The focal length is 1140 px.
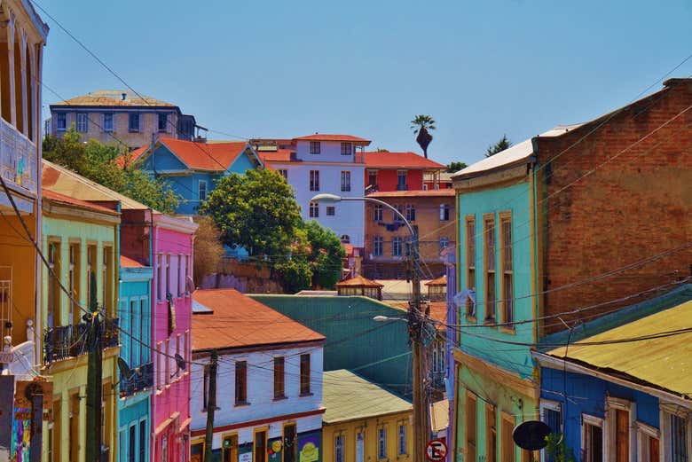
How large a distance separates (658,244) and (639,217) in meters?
0.53

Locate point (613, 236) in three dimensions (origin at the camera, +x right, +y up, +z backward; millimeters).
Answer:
(4382, -87, -18672)

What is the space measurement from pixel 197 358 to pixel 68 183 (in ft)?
41.7

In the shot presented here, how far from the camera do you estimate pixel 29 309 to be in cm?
1875

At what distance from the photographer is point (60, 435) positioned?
73.6ft

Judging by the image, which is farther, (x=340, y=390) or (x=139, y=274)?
(x=340, y=390)

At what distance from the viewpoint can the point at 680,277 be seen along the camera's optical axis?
1834 cm

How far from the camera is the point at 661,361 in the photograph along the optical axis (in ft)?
45.9

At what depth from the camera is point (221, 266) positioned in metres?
61.2

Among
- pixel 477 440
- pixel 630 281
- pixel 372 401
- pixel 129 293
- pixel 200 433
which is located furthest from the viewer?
pixel 372 401

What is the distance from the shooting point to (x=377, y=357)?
52.6 metres

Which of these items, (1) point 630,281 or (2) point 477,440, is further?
(2) point 477,440

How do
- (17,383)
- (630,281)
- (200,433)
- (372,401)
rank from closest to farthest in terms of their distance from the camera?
(17,383) < (630,281) < (200,433) < (372,401)

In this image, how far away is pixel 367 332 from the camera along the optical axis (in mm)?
52656

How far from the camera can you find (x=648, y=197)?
18641 millimetres

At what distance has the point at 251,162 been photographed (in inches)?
2977

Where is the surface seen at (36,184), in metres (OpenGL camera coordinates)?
(-5.07, 0.76, -18.70)

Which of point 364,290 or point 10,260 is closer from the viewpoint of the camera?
point 10,260

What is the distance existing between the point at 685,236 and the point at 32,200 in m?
10.6

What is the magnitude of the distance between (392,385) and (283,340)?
9897mm

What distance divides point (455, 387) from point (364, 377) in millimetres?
27603

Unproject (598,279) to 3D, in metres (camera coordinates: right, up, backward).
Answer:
(4.10, -0.79, -18.53)

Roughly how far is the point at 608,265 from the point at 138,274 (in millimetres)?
14907
